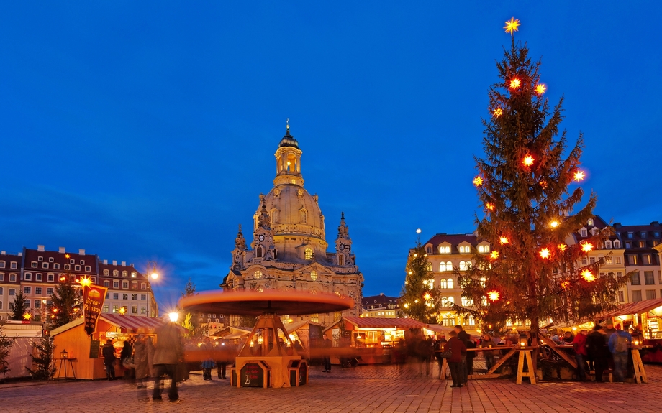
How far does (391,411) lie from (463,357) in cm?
710

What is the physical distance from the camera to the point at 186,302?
58.5 ft

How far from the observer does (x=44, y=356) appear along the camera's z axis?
25.3m

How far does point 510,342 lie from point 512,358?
233 centimetres

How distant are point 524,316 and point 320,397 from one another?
953cm

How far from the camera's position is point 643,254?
75.8 metres

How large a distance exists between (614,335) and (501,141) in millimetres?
7914

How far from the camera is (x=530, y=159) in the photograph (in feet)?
67.8

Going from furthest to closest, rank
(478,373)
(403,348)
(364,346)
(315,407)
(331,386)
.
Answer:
(364,346), (403,348), (478,373), (331,386), (315,407)

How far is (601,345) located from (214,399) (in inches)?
467

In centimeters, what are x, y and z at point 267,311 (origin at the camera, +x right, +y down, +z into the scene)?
(-215, 355, 1997)

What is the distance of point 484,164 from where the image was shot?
22109mm

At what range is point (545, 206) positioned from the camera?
68.9ft

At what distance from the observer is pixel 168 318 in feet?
47.9

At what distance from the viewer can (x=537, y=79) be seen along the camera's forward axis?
21875 mm

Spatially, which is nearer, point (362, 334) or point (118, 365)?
point (118, 365)

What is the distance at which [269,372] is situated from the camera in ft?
57.9

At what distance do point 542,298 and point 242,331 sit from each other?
29179mm

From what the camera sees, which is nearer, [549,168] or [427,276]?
[549,168]

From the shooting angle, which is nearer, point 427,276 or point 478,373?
point 478,373

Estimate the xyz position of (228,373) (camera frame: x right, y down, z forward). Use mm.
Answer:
(-5583, 9089, 32219)

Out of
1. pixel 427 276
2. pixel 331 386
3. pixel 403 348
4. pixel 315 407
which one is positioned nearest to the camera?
pixel 315 407

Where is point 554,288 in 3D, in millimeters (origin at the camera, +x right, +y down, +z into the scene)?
(7652, 2809, 20266)
